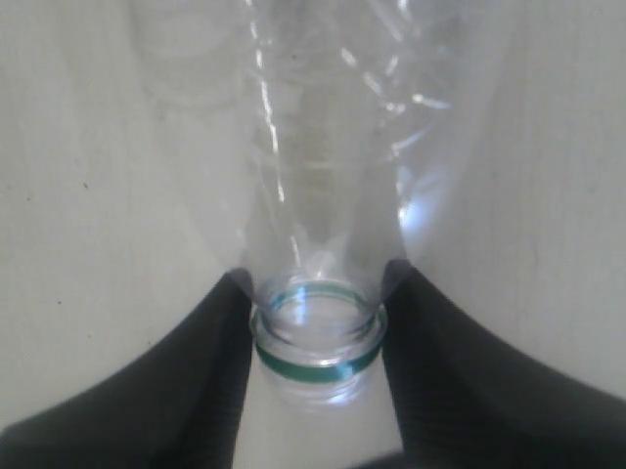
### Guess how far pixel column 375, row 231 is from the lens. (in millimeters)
around 139 millimeters

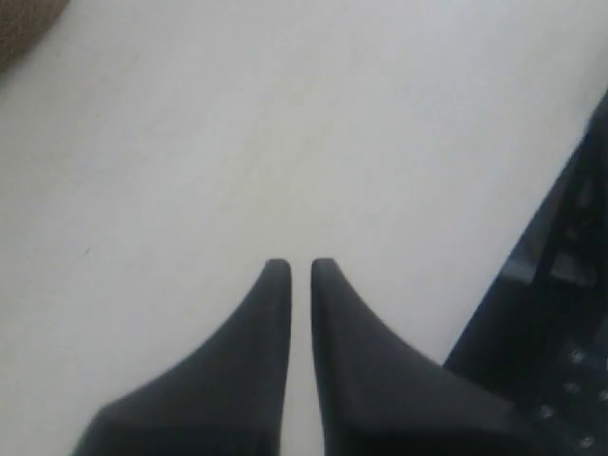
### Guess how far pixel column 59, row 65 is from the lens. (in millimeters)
around 430 millimeters

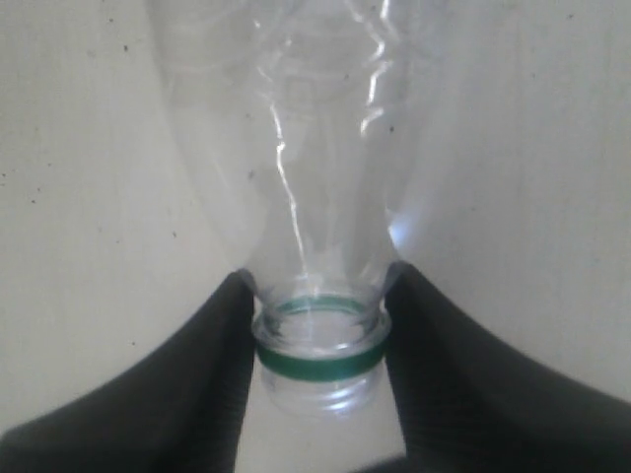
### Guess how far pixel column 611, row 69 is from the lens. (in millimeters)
around 106 millimeters

